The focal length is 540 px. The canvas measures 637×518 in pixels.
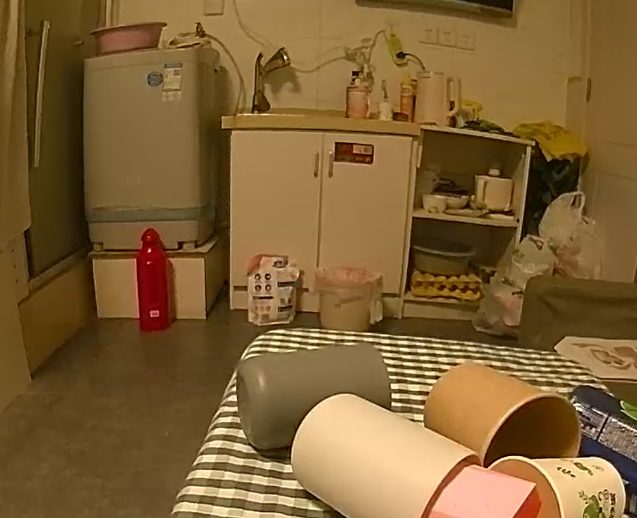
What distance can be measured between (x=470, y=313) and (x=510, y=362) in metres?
1.69

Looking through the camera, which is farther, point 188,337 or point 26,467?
point 188,337

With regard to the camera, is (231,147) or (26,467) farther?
(231,147)

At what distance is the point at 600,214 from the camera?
204.6 cm

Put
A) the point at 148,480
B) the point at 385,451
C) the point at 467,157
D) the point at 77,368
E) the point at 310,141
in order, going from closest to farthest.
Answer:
the point at 385,451 < the point at 148,480 < the point at 77,368 < the point at 310,141 < the point at 467,157

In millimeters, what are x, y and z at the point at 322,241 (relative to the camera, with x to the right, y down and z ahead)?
(17, -68, 2138)

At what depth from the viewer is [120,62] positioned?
1.87 meters

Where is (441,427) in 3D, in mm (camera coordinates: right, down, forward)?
(86, 113, 349)

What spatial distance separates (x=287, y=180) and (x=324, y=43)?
76.2 cm

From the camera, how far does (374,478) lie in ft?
0.89

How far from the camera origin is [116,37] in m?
1.94

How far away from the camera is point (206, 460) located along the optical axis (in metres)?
0.36

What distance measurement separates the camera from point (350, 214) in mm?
2115

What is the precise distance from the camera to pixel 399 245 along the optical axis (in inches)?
84.21

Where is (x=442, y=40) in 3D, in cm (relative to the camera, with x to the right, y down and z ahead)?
(56.7, -105.2, 233.1)

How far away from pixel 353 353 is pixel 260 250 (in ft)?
5.85

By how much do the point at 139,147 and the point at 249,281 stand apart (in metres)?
0.67

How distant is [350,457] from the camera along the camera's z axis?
28.4 centimetres

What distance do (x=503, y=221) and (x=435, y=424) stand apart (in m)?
1.99

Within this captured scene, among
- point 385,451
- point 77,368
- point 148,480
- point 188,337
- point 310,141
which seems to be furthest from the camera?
point 310,141

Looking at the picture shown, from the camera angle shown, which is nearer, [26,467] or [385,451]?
[385,451]

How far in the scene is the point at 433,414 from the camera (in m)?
0.36

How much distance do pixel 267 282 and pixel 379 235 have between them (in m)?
0.48
